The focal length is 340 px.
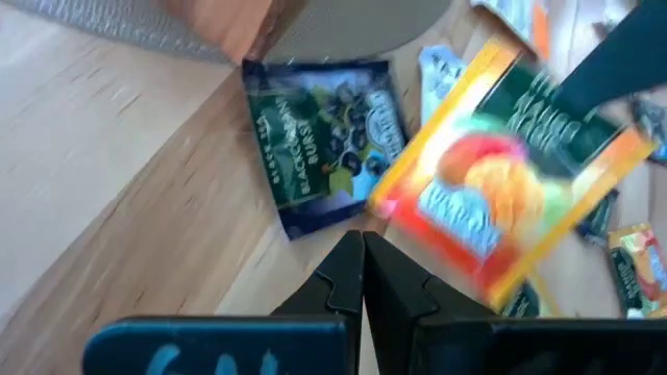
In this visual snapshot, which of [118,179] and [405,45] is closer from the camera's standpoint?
[118,179]

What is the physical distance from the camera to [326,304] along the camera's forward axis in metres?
0.061

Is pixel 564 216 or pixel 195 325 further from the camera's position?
pixel 564 216

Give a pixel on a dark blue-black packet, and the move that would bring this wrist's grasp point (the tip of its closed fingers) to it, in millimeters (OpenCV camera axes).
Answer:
[324,146], offset (-15, -37, 27)

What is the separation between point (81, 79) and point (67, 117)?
1.3 cm

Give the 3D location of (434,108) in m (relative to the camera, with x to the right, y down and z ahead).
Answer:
(0.051, -0.043, 0.176)

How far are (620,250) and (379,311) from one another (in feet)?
0.822

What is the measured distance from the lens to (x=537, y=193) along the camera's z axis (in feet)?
0.445

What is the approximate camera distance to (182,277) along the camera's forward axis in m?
0.104

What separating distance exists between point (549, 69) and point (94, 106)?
11.46 inches

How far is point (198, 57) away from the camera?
0.404 ft

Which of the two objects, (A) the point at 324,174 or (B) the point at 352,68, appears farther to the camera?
(B) the point at 352,68

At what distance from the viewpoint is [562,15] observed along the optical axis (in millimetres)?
295

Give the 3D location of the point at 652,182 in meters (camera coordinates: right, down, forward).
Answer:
(0.288, -0.007, 0.304)

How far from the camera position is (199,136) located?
0.117 m

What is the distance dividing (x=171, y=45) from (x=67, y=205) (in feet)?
0.208

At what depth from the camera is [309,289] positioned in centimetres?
6.7

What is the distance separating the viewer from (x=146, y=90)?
0.113m
